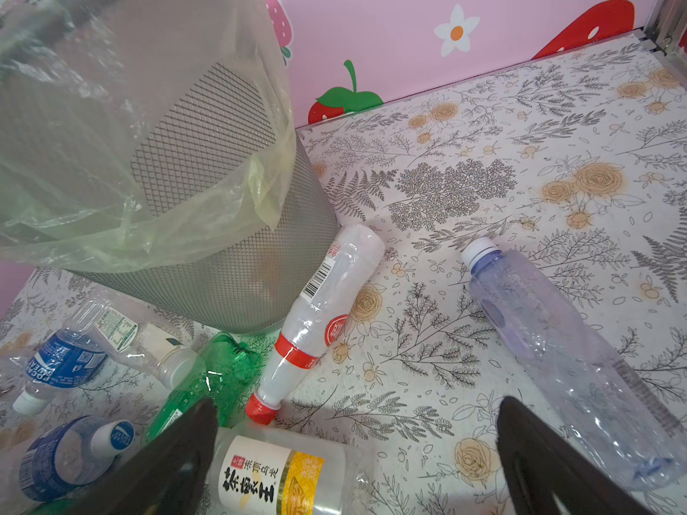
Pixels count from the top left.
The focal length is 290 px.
Lining up the fingers on the Pocari Sweat bottle located at <629, 433> means moving them 18.4 centimeters to the right and 10.2 centimeters down.
Along the gripper's pointing direction, the whitish red-labelled bottle located at <314, 322> lies ahead of the fingertips by 15.9 centimeters.
In the gripper's forward direction, the gap from the tips to the Pocari Sweat bottle located at <629, 433> measures 5.8 centimeters.
Measured against the claw, the whitish red-labelled bottle located at <314, 322> lies left.
